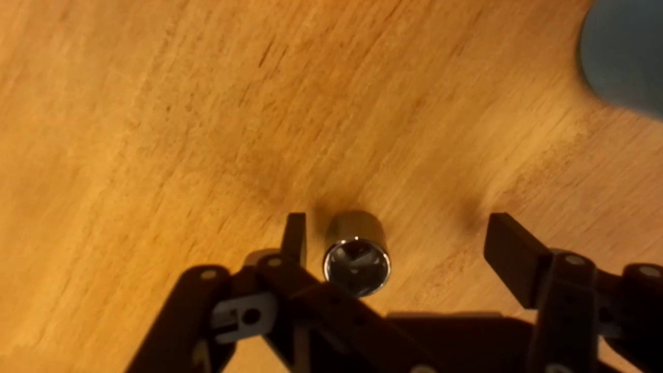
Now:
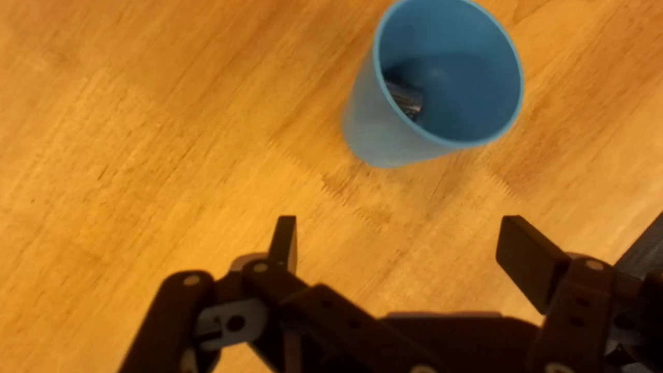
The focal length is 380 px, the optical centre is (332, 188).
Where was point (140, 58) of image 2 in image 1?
out of view
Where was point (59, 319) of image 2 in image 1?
hidden
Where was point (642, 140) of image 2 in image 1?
out of view
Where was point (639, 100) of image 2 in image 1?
out of view
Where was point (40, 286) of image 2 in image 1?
[186, 238]
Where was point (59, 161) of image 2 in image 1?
[196, 43]
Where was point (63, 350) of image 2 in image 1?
hidden
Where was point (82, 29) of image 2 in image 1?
out of view
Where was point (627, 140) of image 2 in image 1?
out of view
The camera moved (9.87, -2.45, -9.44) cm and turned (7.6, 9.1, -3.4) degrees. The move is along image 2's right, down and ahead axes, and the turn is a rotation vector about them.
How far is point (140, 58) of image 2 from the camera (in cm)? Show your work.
In image 1: out of view, so can't triangulate
Depth ≈ 23.6 cm
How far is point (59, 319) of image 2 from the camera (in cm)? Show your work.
In image 1: hidden, so can't triangulate
Depth ≈ 26.1 cm
